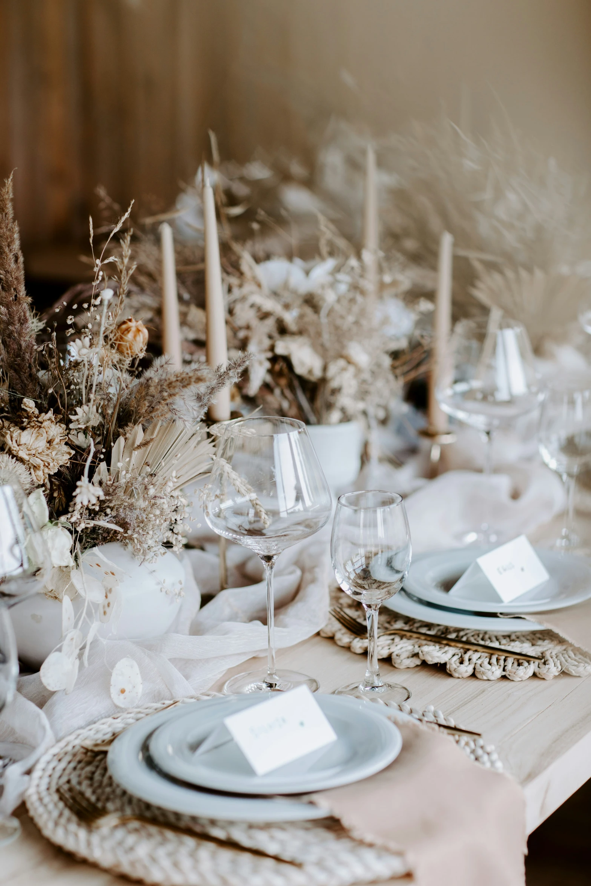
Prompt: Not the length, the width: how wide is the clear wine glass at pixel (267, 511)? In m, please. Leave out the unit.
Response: 0.11

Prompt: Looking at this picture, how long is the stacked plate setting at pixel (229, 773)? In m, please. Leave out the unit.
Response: 0.21

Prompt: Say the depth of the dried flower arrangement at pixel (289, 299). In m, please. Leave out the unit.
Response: 1.62

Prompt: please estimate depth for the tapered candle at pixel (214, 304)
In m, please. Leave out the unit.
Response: 1.36

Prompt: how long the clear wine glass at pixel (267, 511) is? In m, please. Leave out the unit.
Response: 0.24

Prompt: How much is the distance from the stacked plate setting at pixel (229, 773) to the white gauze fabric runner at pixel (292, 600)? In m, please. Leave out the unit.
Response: 0.42

